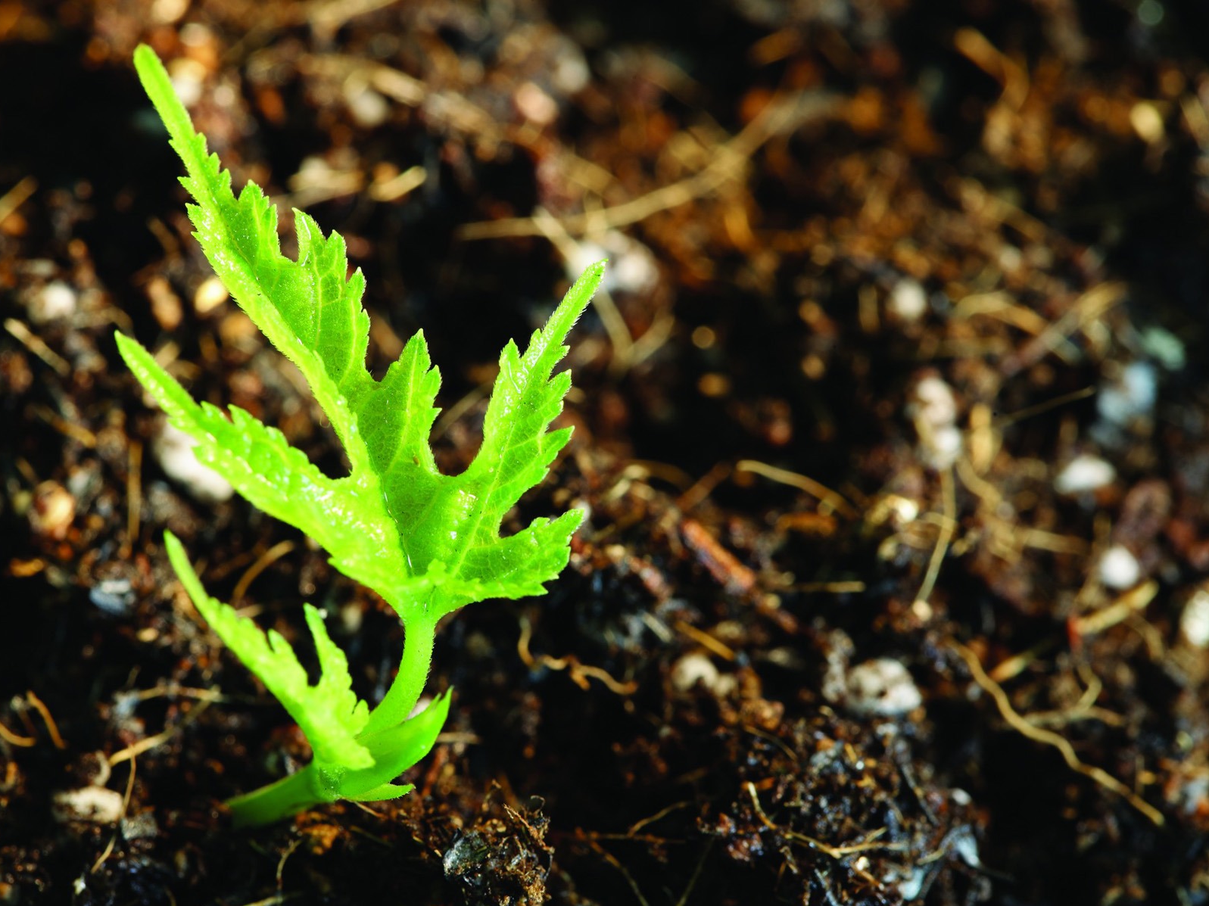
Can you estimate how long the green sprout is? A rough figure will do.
0.05m.
